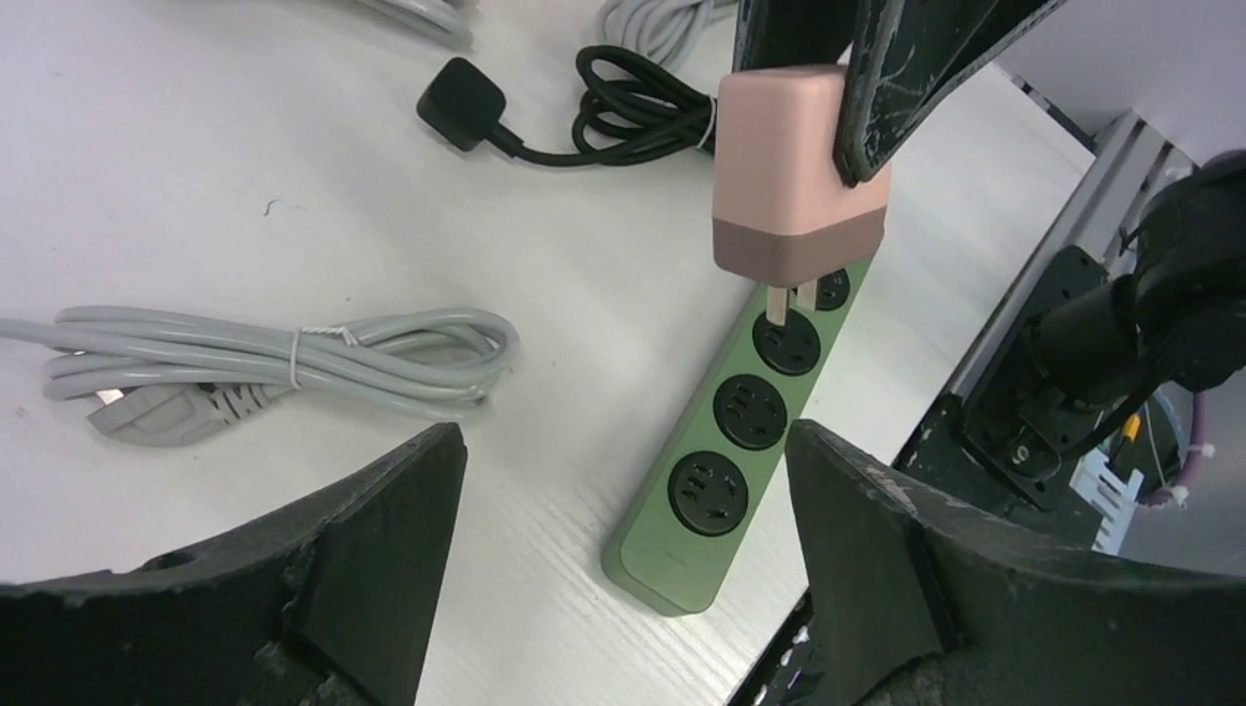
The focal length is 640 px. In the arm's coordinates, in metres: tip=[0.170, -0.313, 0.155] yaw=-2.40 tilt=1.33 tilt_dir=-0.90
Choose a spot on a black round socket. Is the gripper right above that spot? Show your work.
Black round socket: pixel (707, 489)
Going straight down, the gripper lands at: (537, 534)
Gap right in the picture ≈ 0.068 m
Gap up in the picture ≈ 0.016 m
Picture right, in the arm's axes = (cos(yaw), sin(yaw)) = (cos(-2.40), sin(-2.40)) = (-0.737, -0.675)
Picture up, in the arm's axes = (-sin(yaw), cos(yaw)) = (0.675, -0.737)
Move = gap right × picture right + gap up × picture up = 0.068 × (-0.737, -0.675) + 0.016 × (0.675, -0.737) = (-0.039, -0.058) m
New position = tip + move = (0.170, -0.313) + (-0.039, -0.058) = (0.131, -0.371) m
Distance to move = √((-0.039)² + (-0.058)²) = 0.070 m
Lined up (within 0.02 m)? 0.070 ≥ 0.02, so no
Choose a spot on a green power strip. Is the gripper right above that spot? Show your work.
Green power strip: pixel (676, 537)
Going straight down, the gripper lands at: (537, 534)
Gap right in the picture ≈ 0.054 m
Gap up in the picture ≈ -0.003 m
Picture right, in the arm's axes = (cos(yaw), sin(yaw)) = (cos(-2.40), sin(-2.40)) = (-0.737, -0.675)
Picture up, in the arm's axes = (-sin(yaw), cos(yaw)) = (0.675, -0.737)
Move = gap right × picture right + gap up × picture up = 0.054 × (-0.737, -0.675) + (-0.003) × (0.675, -0.737) = (-0.042, -0.034) m
New position = tip + move = (0.170, -0.313) + (-0.042, -0.034) = (0.128, -0.347) m
Distance to move = √((-0.042)² + (-0.034)²) = 0.054 m
Lined up (within 0.02 m)? 0.054 ≥ 0.02, so no
